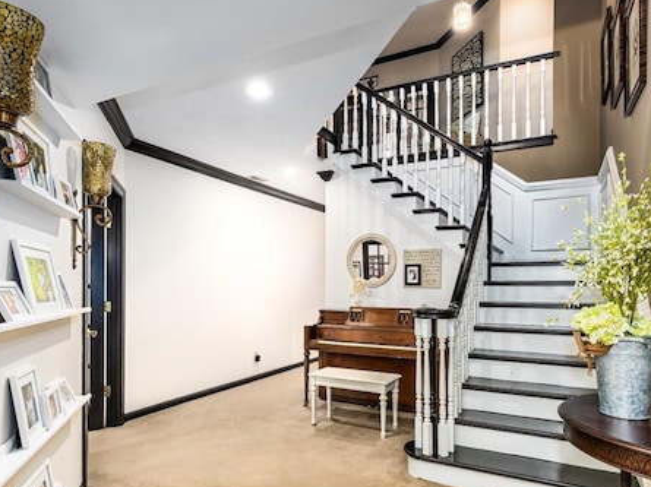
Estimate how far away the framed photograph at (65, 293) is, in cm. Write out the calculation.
Edge pixels: (61, 274), (68, 307)
Physical span ≈ 16.4 cm
Apparent span = sqrt((68 - 61)^2 + (307 - 274)^2) = 34 px
Focal length ≈ 440 px
Depth = focal length * physical span / apparent span = 440 * 16.4 / 34 = 212.2 cm
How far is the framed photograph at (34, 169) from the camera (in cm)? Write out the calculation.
Edge pixels: (25, 120), (38, 189)
Physical span ≈ 28.5 cm
Apparent span = sqrt((38 - 25)^2 + (189 - 120)^2) = 70 px
Depth = focal length * physical span / apparent span = 440 * 28.5 / 70 = 179.1 cm
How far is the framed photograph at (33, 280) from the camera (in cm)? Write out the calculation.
Edge pixels: (19, 240), (36, 312)
Physical span ≈ 31.2 cm
Apparent span = sqrt((36 - 19)^2 + (312 - 240)^2) = 74 px
Depth = focal length * physical span / apparent span = 440 * 31.2 / 74 = 185.5 cm
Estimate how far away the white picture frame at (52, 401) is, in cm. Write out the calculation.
Edge pixels: (51, 381), (54, 423)
Physical span ≈ 18.7 cm
Apparent span = sqrt((54 - 51)^2 + (423 - 381)^2) = 42 px
Depth = focal length * physical span / apparent span = 440 * 18.7 / 42 = 195.9 cm
